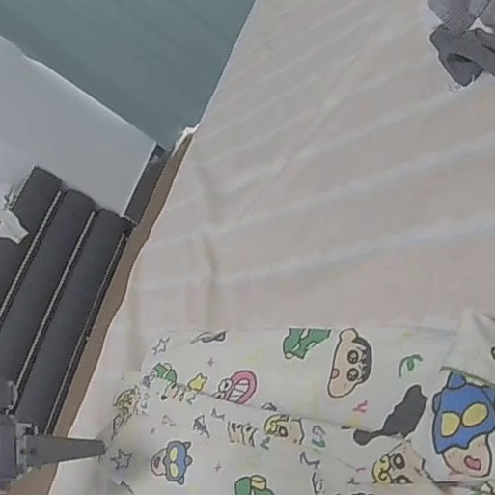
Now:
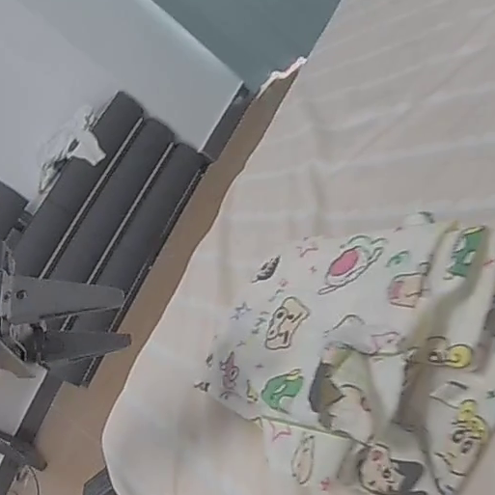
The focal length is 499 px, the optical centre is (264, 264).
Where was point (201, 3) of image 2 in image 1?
[105, 71]
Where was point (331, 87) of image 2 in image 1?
[219, 150]
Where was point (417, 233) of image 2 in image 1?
[295, 286]
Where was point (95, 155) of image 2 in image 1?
[18, 233]
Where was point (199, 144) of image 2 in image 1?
[120, 209]
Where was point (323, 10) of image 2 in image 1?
[224, 64]
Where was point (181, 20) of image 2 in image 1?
[89, 89]
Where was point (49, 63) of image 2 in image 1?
out of view
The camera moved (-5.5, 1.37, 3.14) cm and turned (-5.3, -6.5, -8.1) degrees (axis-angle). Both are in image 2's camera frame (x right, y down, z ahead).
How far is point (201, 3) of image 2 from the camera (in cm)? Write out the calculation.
Same point in image 1: (105, 71)
Lens distortion: too large to triangulate
Depth ≈ 214.4 cm
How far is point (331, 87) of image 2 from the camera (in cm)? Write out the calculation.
Same point in image 1: (219, 150)
Lens distortion: too large to triangulate
Depth ≈ 76.4 cm
